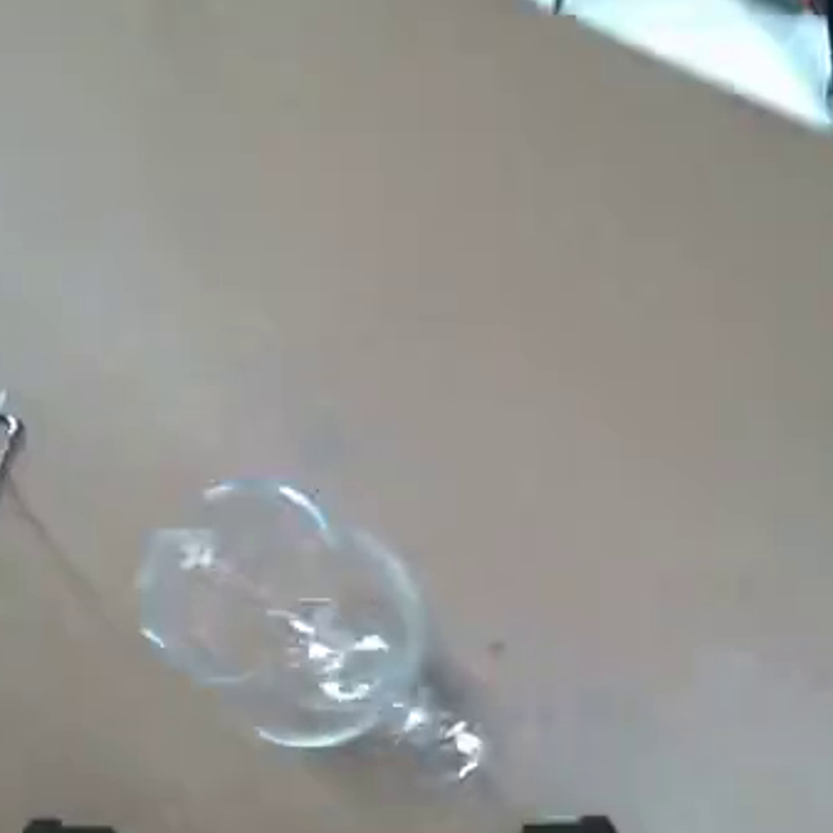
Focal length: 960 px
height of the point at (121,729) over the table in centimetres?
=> around 0.0 cm
